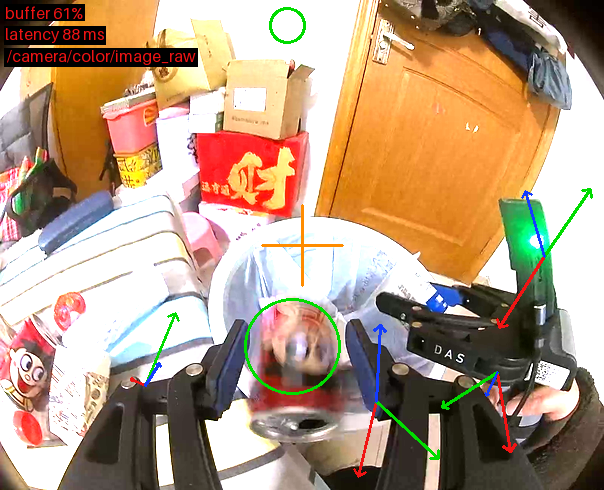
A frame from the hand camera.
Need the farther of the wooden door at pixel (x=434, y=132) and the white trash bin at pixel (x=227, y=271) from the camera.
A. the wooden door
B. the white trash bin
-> A.
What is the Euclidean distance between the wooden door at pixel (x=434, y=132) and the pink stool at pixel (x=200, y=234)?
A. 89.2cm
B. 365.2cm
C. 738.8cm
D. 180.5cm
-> A.
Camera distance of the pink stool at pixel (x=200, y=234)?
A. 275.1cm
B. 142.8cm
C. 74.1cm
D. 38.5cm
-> C.
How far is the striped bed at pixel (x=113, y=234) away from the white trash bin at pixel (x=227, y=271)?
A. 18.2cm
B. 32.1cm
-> A.
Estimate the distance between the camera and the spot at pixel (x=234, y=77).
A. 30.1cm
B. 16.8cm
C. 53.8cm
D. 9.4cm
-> C.
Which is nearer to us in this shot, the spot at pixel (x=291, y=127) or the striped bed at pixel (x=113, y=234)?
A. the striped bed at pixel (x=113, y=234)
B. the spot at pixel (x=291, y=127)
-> A.
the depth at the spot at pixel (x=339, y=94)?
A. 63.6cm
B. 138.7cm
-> A.
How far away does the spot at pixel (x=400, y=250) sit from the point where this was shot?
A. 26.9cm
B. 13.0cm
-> A.
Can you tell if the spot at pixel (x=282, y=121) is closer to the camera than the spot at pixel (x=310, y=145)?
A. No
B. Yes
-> B.
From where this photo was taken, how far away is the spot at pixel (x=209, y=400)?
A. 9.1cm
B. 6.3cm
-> B.
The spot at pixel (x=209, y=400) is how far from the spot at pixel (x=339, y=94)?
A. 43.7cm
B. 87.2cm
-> B.
